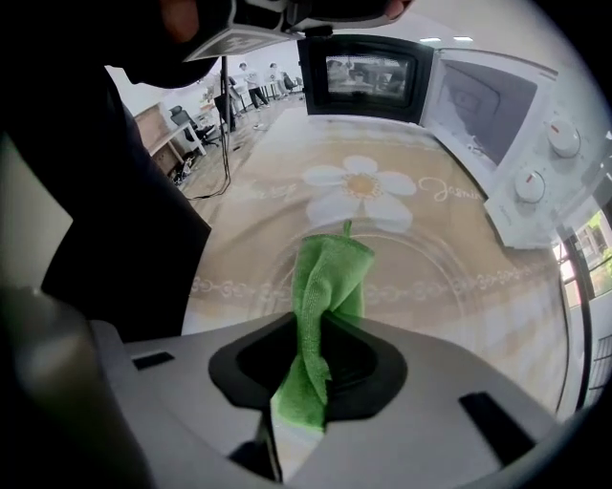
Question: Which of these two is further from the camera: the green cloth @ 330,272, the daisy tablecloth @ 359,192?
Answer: The daisy tablecloth

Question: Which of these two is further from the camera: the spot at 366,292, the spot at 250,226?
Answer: The spot at 250,226

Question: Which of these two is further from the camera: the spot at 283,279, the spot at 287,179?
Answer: The spot at 287,179

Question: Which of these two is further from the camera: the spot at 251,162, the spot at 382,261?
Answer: The spot at 251,162

